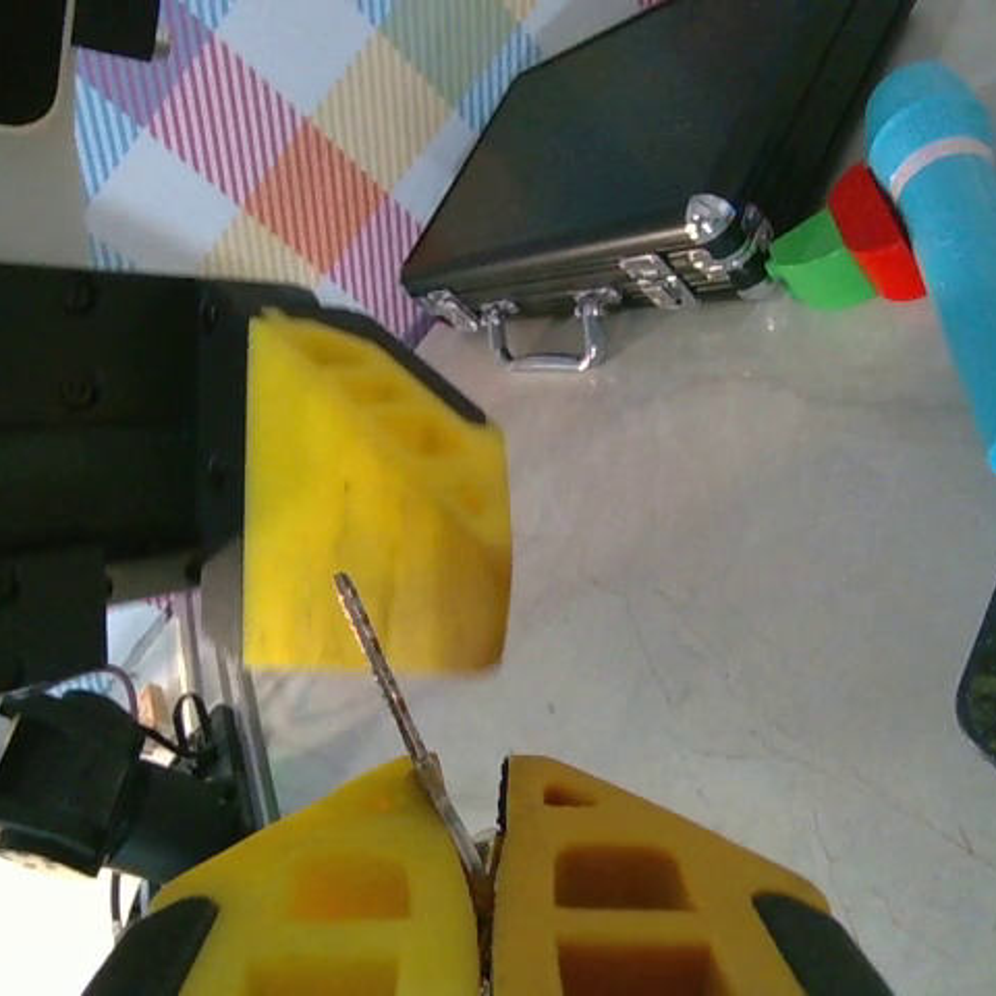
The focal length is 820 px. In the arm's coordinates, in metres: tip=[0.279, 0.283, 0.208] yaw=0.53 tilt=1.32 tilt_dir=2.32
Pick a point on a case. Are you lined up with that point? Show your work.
Case: at (640, 164)
Going straight down, the gripper lands: below the image
Gap right in the image ≈ 0.010 m
Gap up in the image ≈ 0.379 m
Image right, in the arm's axes = (cos(yaw), sin(yaw)) = (cos(0.53), sin(0.53)) = (0.863, 0.506)
Image up, in the arm's axes = (-sin(yaw), cos(yaw)) = (-0.506, 0.863)
Move = gap right × image right + gap up × image up = 0.010 × (0.863, 0.506) + 0.379 × (-0.506, 0.863) = (-0.183, 0.332) m
Target = tip + move = (0.279, 0.283) + (-0.183, 0.332) = (0.096, 0.615) m
Distance to move = √((-0.183)² + 0.332²) = 0.379 m
Lined up (within 0.02 m)? 0.379 ≥ 0.02, so no
